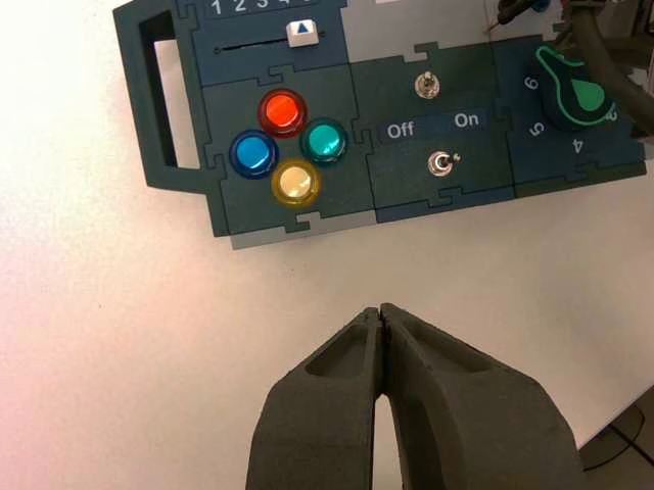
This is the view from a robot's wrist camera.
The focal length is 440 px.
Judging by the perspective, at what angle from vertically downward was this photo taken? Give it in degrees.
3°
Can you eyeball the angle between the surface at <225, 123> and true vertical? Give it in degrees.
90°
